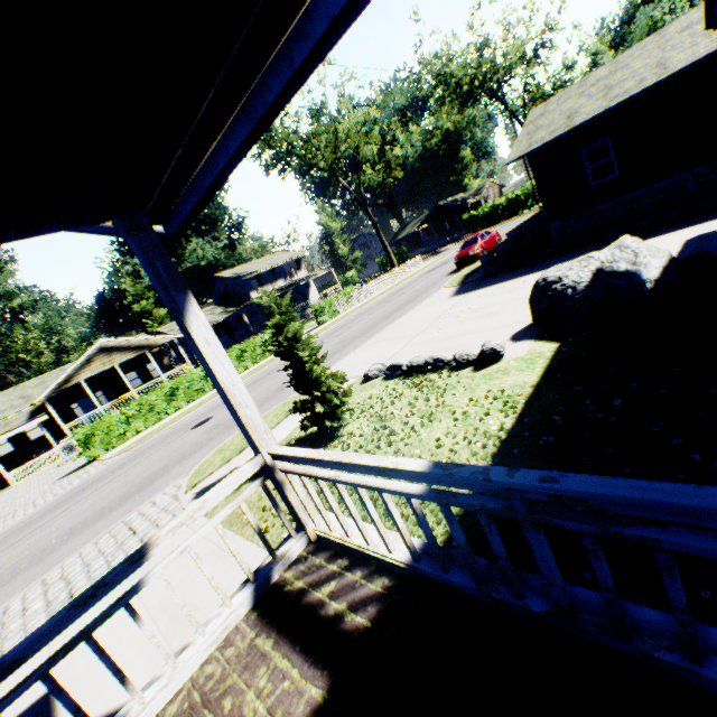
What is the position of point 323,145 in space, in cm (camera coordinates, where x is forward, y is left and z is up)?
(3666, 361, 2182)

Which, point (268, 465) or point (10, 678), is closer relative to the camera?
point (268, 465)

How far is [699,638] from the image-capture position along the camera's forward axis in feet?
5.52

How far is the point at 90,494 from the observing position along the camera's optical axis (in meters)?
13.4

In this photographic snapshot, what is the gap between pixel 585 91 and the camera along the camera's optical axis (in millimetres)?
16391

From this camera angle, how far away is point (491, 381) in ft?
24.5

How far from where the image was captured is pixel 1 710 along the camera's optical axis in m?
2.18

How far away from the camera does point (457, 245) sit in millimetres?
46594

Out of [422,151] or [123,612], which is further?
[422,151]

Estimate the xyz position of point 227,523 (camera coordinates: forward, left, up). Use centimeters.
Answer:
(690, 251, -318)

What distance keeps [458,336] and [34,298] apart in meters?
61.8

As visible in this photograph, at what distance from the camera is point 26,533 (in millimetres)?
12398

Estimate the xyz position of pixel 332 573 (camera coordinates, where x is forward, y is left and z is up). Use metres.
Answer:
(3.18, 0.23, -1.90)

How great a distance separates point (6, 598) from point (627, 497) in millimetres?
12373

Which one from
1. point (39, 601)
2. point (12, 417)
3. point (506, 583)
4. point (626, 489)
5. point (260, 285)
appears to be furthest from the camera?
point (260, 285)

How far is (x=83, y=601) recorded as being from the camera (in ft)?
8.16

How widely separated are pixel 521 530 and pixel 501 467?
8.85 ft

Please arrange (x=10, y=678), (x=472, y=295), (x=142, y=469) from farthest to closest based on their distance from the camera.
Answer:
(x=472, y=295), (x=142, y=469), (x=10, y=678)

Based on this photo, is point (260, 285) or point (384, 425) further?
point (260, 285)

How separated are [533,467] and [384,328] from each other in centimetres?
1311

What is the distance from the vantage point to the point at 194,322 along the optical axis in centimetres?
319

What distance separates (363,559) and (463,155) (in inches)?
3640

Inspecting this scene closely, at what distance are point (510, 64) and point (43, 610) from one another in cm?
6618
